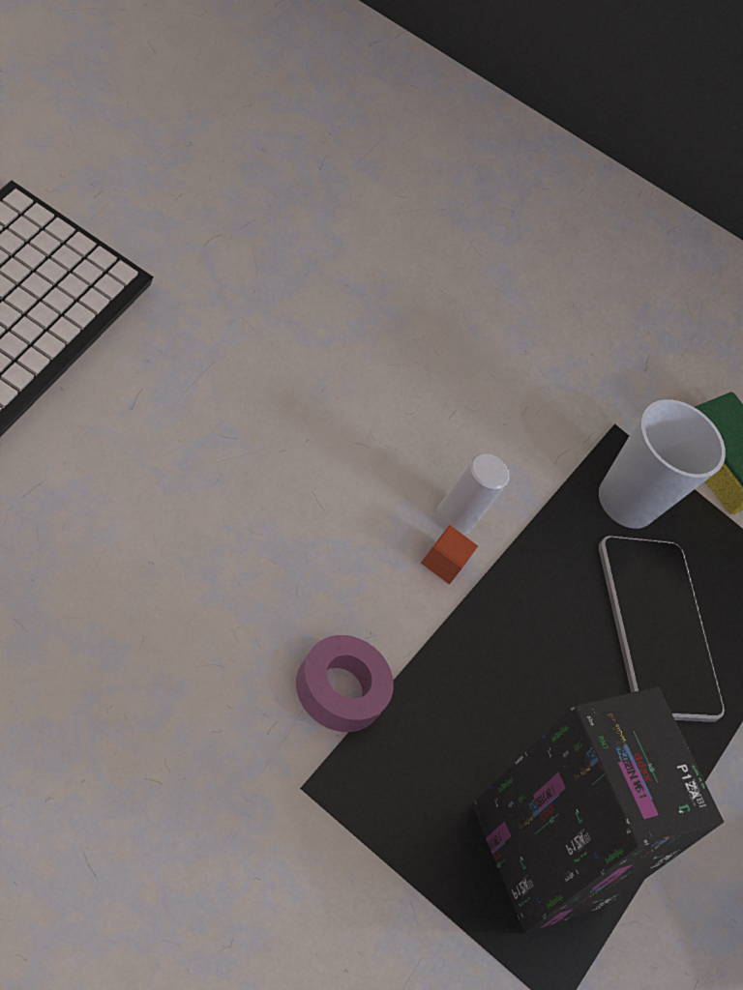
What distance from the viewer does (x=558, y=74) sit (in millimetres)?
1440

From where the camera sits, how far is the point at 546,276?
4.441 ft

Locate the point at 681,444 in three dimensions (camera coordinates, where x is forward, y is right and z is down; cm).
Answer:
(121.3, 23.9, -3.9)

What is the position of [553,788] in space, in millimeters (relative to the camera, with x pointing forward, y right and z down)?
(951, 110, 178)

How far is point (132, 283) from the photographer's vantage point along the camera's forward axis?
3.820ft

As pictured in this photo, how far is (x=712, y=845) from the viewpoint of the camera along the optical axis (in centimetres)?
109.2

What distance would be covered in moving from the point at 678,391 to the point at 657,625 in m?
0.252

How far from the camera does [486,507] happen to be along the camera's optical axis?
3.720 ft

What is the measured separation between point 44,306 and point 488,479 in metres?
0.339

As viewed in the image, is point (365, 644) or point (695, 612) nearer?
point (365, 644)

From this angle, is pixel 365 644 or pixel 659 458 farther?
pixel 659 458

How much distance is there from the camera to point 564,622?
1151 mm

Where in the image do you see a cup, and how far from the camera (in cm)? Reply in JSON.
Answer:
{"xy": [648, 476], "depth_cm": 116.7}

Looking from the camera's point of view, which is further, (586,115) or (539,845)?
(586,115)

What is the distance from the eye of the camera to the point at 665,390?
1329mm

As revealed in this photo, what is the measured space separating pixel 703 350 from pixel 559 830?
56.5cm

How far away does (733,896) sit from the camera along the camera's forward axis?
107.5cm

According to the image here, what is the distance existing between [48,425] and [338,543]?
0.218 m
